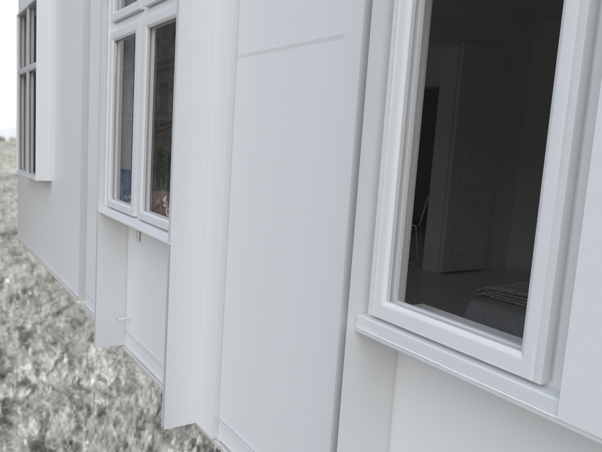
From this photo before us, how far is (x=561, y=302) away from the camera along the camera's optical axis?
1.04 metres

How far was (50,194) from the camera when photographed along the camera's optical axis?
5.14 m

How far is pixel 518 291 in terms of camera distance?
113 inches

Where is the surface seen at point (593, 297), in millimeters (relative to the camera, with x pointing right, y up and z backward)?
(466, -113, -949)

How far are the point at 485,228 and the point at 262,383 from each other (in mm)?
4851

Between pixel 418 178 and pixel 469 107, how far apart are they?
409 cm

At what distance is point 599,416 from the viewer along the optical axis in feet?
3.10

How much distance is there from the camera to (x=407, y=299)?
16.5ft

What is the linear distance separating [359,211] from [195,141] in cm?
116

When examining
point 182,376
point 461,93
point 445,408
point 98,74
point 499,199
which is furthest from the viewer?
point 499,199

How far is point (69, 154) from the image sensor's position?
4512mm

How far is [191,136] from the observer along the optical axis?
2348 mm

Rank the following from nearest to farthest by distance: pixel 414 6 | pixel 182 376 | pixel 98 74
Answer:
pixel 414 6 → pixel 182 376 → pixel 98 74

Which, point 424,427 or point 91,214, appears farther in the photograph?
point 91,214

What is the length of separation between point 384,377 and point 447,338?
358mm

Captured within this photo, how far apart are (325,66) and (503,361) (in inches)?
40.7

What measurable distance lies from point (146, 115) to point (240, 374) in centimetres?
127

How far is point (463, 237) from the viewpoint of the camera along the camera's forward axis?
6.26m

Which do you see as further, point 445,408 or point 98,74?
point 98,74

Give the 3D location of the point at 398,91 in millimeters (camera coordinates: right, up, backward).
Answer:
(218, 302, -1324)

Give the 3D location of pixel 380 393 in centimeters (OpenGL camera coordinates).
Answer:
(20, -43, -153)

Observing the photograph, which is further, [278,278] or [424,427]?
[278,278]

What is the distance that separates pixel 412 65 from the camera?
1.33m
